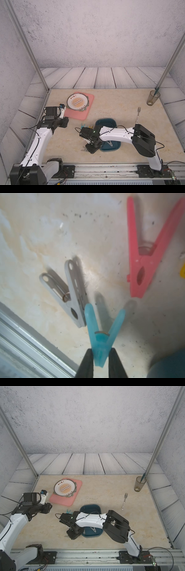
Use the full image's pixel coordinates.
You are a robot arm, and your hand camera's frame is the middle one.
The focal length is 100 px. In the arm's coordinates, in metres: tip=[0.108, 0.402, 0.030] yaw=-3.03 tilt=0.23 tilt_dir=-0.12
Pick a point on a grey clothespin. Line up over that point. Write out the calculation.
Grey clothespin: pixel (71, 295)
Where the gripper would land: (102, 348)
Offset right in the image ≈ -0.028 m
Offset up in the image ≈ 0.044 m
Image right, in the arm's axes = (cos(yaw), sin(yaw)) = (cos(-3.03), sin(-3.03)) = (-0.994, -0.111)
Image up, in the arm's axes = (-sin(yaw), cos(yaw)) = (0.111, -0.994)
Move = offset right × image right + offset up × image up = -0.028 × (-0.994, -0.111) + 0.044 × (0.111, -0.994) = (0.033, -0.041) m
New position = tip + move = (0.108, 0.402) + (0.033, -0.041) = (0.141, 0.361) m
Distance to move = √(0.033² + (-0.041)²) = 0.053 m
Lined up to begin with (within 0.02 m)? 0.053 ≥ 0.02, so no
